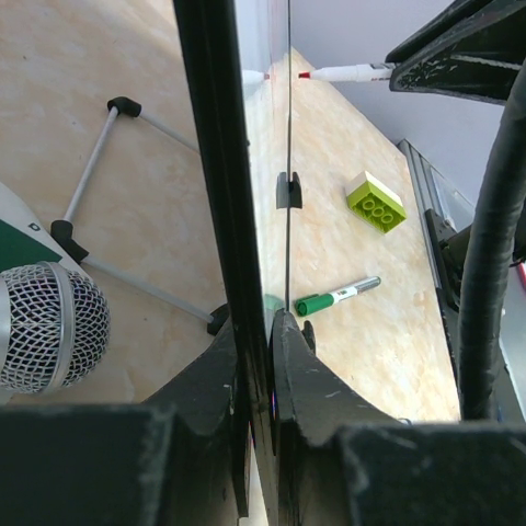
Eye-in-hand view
Assuming x increases rightward, does the green toy brick at [373, 199] have a smaller x-coordinate than the image's centre pixel?
1. yes
2. no
2. no

To slip past the green toy brick at [373, 199] without contact, should the gripper travel along the left or right part of the frame?
1. right
2. left
2. left

